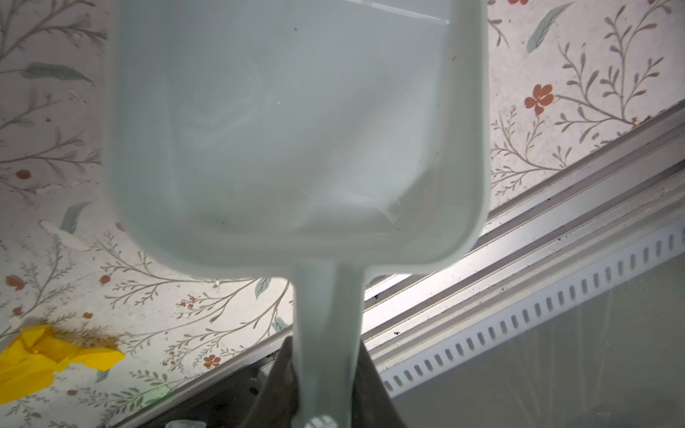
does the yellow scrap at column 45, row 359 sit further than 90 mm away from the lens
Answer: Yes
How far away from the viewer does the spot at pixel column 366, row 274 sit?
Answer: Estimated at 77 mm.
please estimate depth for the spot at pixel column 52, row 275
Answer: It's about 174 mm away.
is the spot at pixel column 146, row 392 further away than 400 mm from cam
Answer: No
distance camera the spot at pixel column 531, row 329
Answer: The camera is 233 mm from the spot at pixel column 531, row 329.
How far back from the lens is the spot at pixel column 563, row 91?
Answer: I'd estimate 161 mm.
